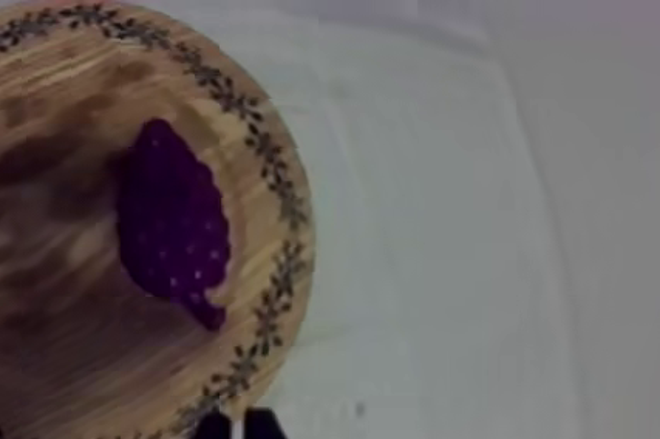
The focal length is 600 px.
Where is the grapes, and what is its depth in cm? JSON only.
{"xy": [172, 229], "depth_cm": 32.0}
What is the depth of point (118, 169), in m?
0.357
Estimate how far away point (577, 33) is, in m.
0.444
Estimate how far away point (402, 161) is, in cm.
44.3
